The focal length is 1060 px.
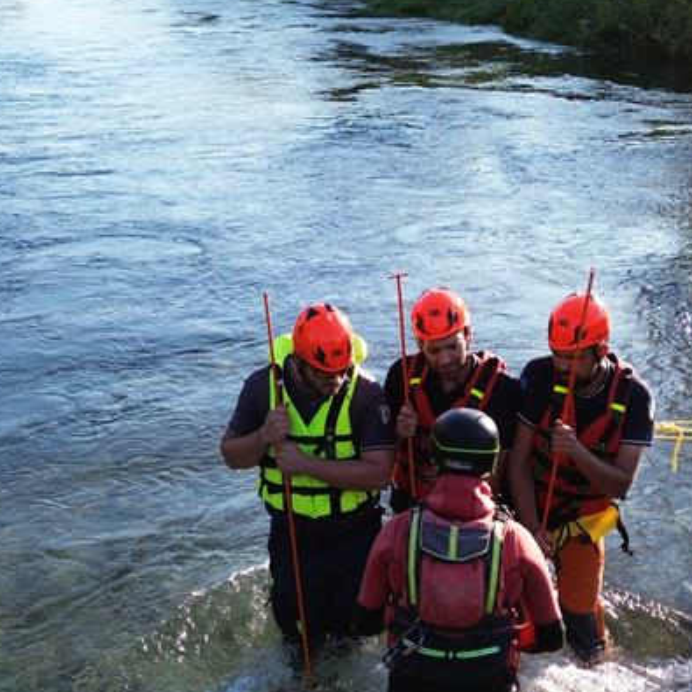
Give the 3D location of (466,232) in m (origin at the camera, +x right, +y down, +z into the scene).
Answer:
(1.78, -1.68, 15.75)

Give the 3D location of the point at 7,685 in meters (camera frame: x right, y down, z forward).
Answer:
(-2.03, 2.04, 6.31)

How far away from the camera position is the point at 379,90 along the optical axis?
27.6 meters

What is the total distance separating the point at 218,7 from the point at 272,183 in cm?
3495

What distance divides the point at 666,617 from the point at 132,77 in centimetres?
2675

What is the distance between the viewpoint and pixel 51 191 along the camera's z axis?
60.1 feet

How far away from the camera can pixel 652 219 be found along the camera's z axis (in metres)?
16.2

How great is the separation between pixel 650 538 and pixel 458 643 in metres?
3.96

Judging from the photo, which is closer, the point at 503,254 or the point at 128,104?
the point at 503,254

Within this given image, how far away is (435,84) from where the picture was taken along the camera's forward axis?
28.1 metres

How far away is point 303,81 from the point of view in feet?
95.7

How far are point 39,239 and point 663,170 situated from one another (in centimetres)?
1082

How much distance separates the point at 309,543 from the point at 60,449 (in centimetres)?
458

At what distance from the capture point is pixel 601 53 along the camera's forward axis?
32790mm

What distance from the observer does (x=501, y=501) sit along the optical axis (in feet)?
18.9

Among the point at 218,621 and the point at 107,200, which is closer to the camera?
the point at 218,621

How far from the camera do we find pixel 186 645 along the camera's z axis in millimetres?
6722

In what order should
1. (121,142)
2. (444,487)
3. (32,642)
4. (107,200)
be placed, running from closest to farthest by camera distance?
(444,487) → (32,642) → (107,200) → (121,142)

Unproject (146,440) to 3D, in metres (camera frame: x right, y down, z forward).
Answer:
(-1.82, 0.86, 9.66)

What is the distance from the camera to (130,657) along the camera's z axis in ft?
21.7

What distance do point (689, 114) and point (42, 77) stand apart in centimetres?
1757

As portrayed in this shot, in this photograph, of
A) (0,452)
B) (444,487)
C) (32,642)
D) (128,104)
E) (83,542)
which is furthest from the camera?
(128,104)

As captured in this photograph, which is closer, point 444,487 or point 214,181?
point 444,487
